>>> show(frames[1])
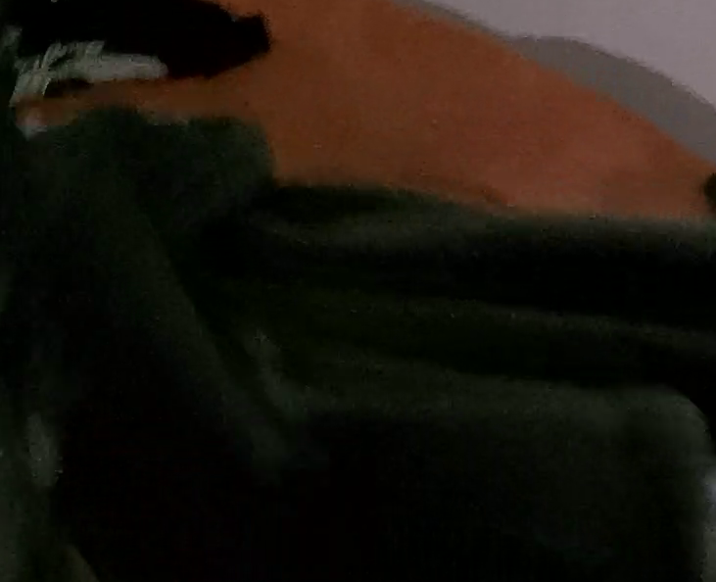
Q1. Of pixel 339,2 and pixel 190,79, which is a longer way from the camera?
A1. pixel 339,2

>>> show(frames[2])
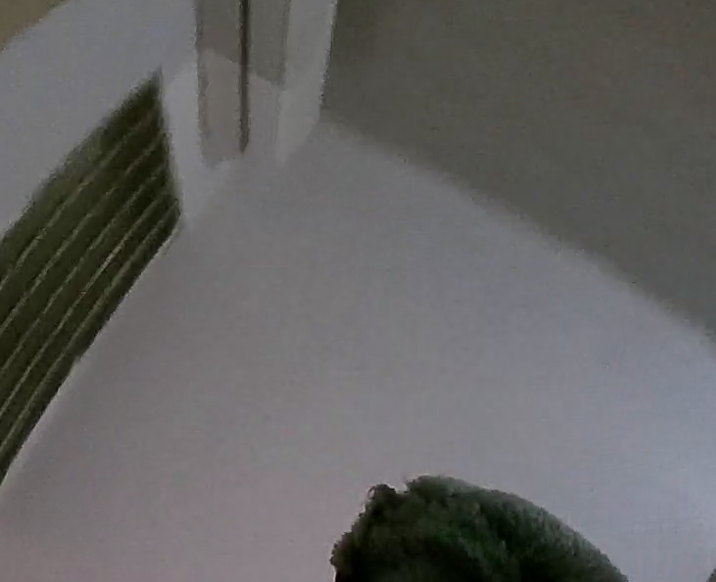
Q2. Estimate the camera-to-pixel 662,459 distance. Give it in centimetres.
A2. 125.0 cm

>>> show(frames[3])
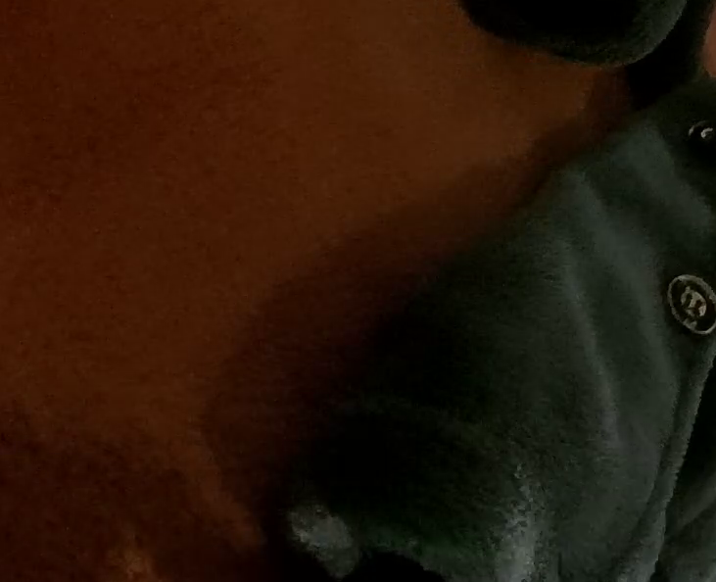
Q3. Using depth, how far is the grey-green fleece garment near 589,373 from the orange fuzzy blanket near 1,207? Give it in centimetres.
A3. 12.2 cm

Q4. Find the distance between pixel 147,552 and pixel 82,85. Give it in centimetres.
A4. 7.3 cm

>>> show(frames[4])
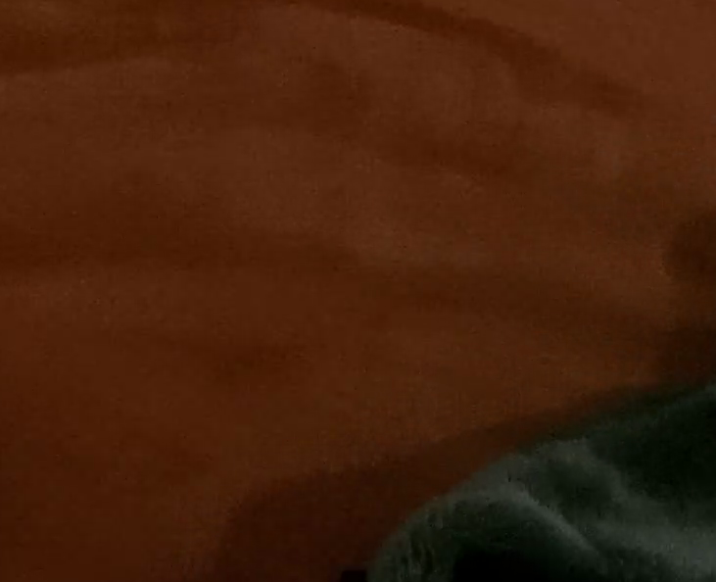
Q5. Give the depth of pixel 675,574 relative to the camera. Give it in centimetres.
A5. 13.1 cm

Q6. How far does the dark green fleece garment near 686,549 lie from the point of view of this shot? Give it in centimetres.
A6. 13.7 cm

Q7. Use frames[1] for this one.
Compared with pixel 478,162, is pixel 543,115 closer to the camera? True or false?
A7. false

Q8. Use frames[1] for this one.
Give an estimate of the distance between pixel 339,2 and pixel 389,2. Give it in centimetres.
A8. 10.1 cm

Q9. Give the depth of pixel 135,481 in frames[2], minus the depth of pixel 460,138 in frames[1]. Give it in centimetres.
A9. 55.2 cm

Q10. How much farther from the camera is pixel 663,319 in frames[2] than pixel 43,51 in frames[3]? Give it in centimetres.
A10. 134.6 cm

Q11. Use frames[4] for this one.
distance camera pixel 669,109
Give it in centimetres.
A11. 22.8 cm

